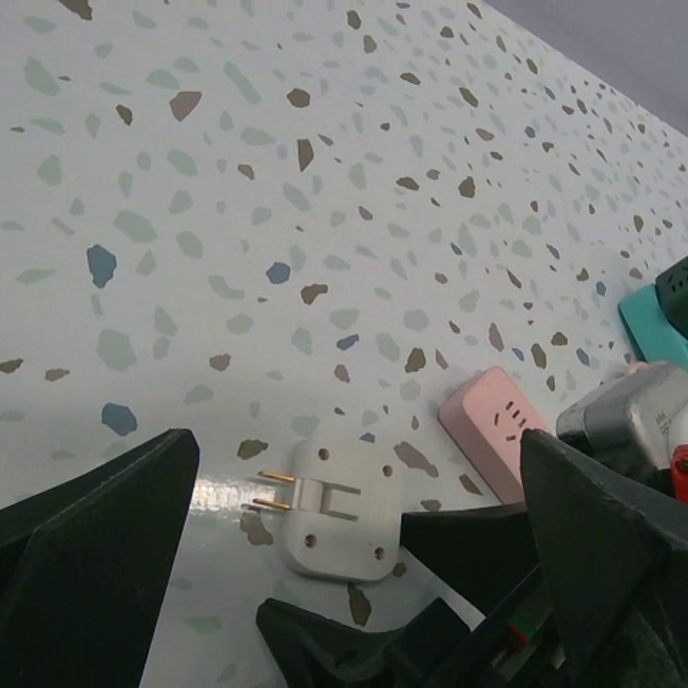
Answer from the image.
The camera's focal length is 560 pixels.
Q1. If the wrist camera rolled 180 degrees about its lens axis, on which side of the plug located at (488,414) would the teal power strip located at (660,343) appear, right or left?
A1. left

Q2. Which word wrongly describes where the teal power strip located at (660,343) is relative to the plug located at (488,414), left or right?
A2. left

